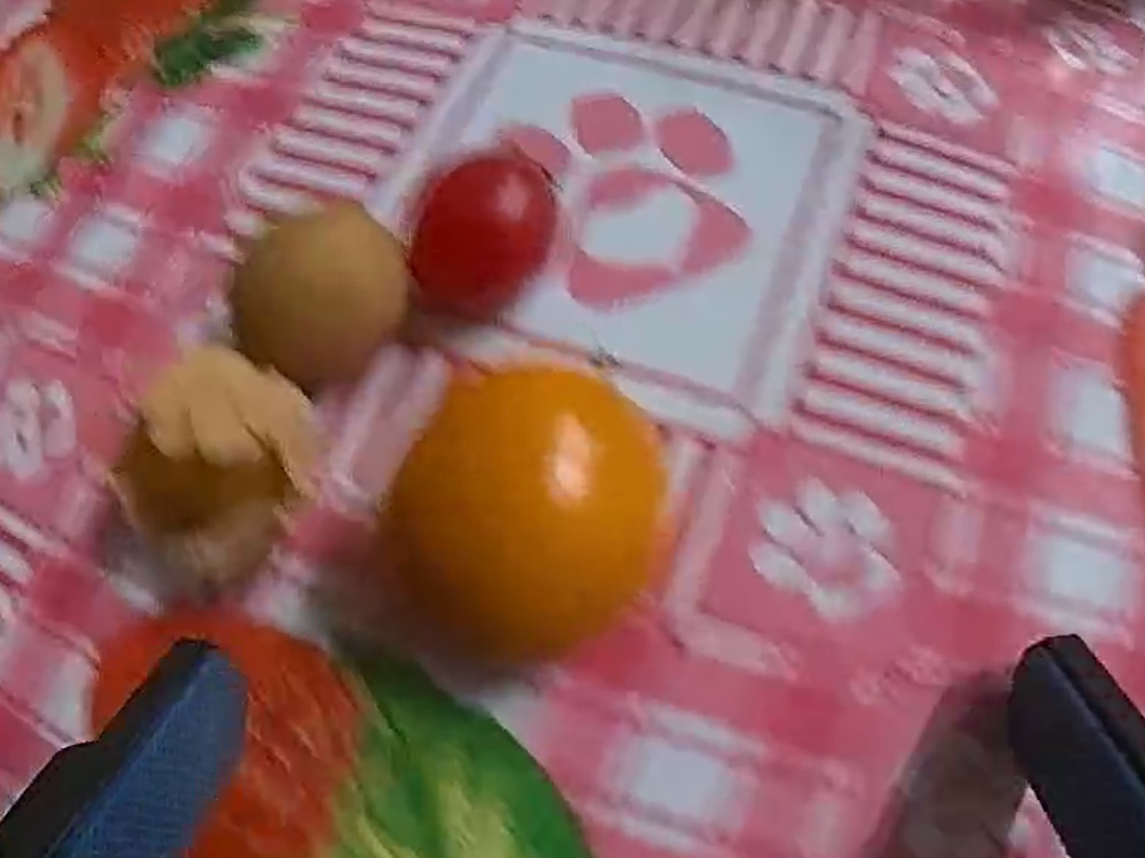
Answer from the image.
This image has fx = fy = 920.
Which side of centre would the husked fruit near x=208, y=473 appear on in a copy of this photo wrongly mirrored left-to-right twice, left or right?

left

If a push sent the orange near x=531, y=510 sliding toward the brown fruit near x=320, y=293, which direction would it head from the camera's viewpoint, right or left?

left

After turning the image 90 degrees clockwise, is the orange near x=531, y=510 above or below the husked fruit near x=208, y=473?

below

If a printer prints this photo starting from its top edge, which of the orange near x=531, y=510 or the brown fruit near x=320, y=293 gets printed first?

the brown fruit

